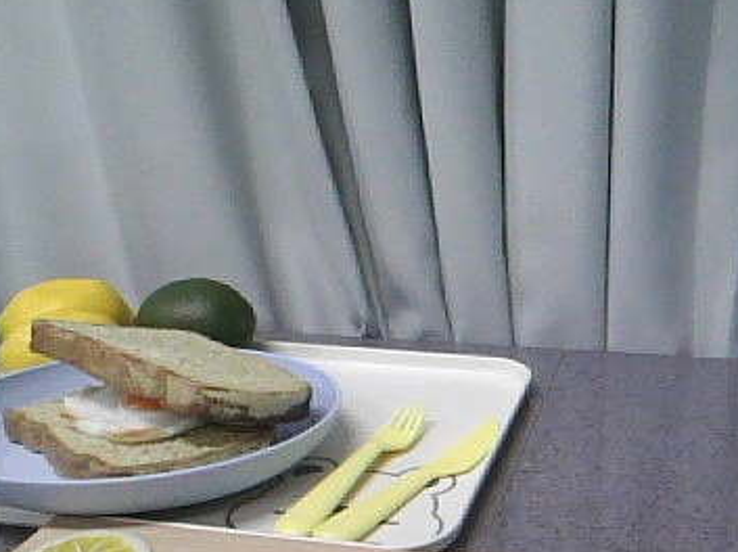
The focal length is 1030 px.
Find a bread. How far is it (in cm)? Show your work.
Position in the image: (210, 379)
Edges: (32, 327), (309, 408)
Size in the image = √((309 − 32)² + (408 − 327)²) = 289 px
True size ≈ 16.4 cm
Depth = focal length × true size ÷ size in the image = 1030 × 16.4 ÷ 289 = 58.4 cm
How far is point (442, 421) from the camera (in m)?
0.650
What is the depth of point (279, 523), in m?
0.525
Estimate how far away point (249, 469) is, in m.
0.529
